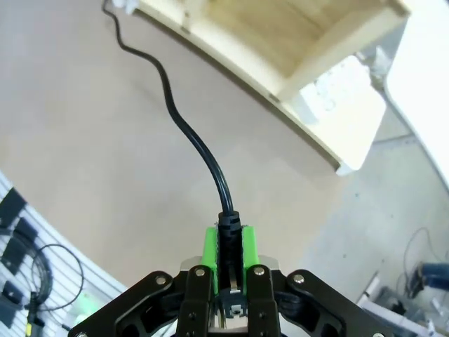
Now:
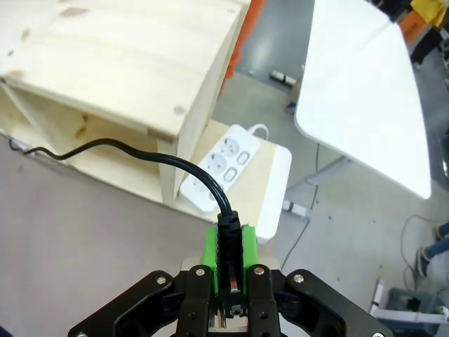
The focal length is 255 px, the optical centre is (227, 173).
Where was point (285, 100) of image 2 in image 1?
hidden
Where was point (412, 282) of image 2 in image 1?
[403, 291]
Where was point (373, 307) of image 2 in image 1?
[363, 296]
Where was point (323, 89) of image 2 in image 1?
[409, 67]
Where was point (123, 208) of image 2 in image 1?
[221, 94]
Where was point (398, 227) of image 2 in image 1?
[409, 231]
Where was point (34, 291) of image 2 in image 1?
[82, 158]
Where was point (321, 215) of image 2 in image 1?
[349, 190]
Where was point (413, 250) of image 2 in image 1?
[414, 260]
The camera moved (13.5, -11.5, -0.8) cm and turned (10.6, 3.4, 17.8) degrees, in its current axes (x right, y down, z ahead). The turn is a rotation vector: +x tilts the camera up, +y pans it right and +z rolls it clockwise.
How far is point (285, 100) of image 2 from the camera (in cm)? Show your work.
Same point in image 1: hidden, so can't triangulate
Depth by eye ≈ 180.3 cm
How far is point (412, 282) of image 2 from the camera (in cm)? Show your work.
Same point in image 1: (403, 291)
Lens distortion: too large to triangulate
Depth by eye ≈ 157.6 cm
